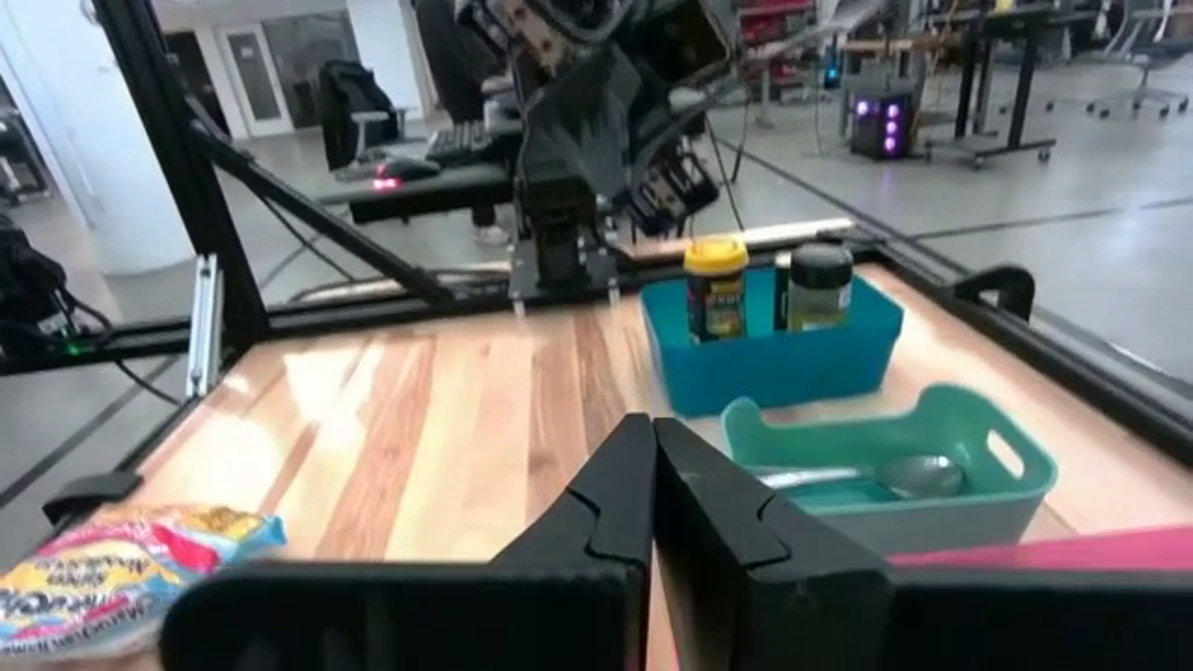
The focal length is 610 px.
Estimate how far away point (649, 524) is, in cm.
6.7
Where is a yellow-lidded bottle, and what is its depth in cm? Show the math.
Pixel: (714, 258)
Endpoints: (688, 290), (744, 290)
Size in pixels = 744 − 688 = 56 px
Real size ≈ 4.4 cm
Distance = focal length × real size ÷ size in pixels = 610 × 4.4 ÷ 56 = 47.9 cm
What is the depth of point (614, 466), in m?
0.083
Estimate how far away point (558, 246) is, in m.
0.679
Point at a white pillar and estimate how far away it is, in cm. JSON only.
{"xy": [64, 68], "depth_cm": 294.8}
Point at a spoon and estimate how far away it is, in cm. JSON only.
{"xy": [921, 476], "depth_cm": 34.8}
